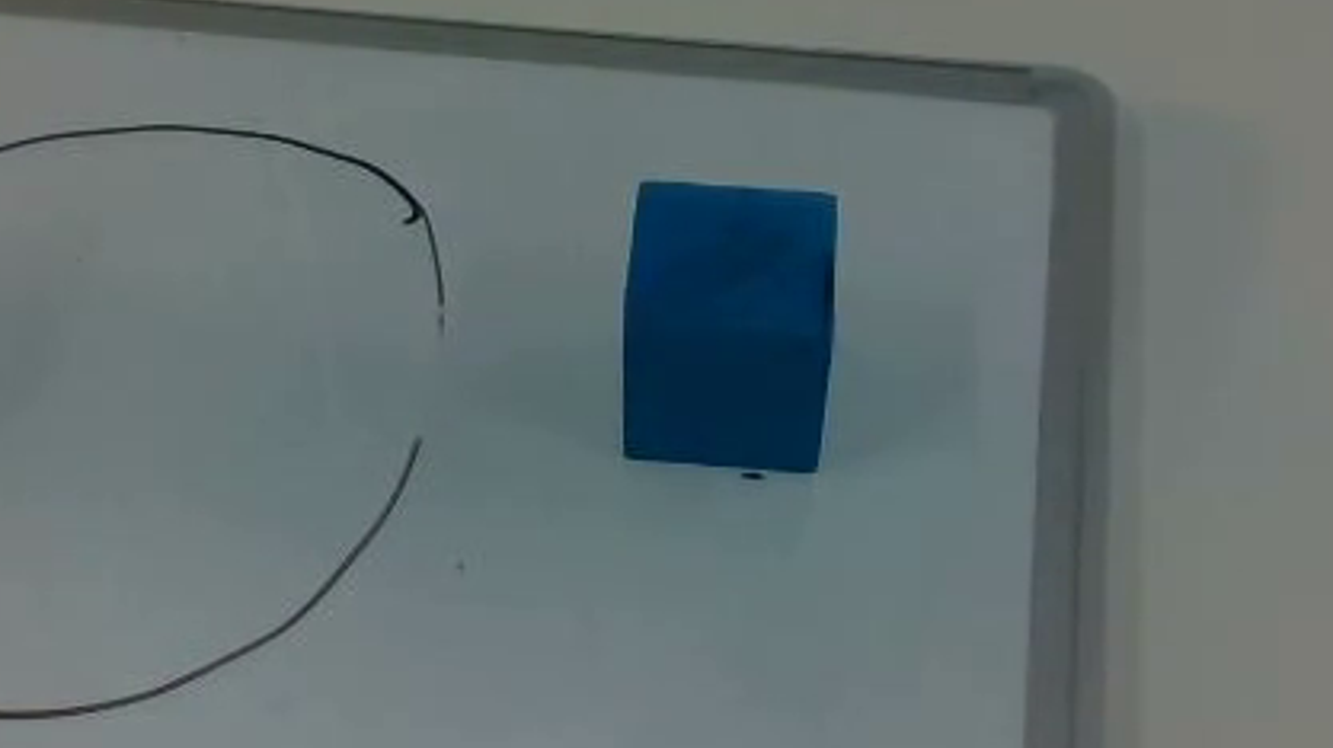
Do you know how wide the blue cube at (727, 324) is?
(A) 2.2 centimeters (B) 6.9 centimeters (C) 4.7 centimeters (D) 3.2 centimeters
(C) 4.7 centimeters

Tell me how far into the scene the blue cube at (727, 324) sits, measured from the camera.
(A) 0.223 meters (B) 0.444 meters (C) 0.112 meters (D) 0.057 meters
(B) 0.444 meters

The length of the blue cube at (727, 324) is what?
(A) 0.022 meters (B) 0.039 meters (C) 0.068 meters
(C) 0.068 meters

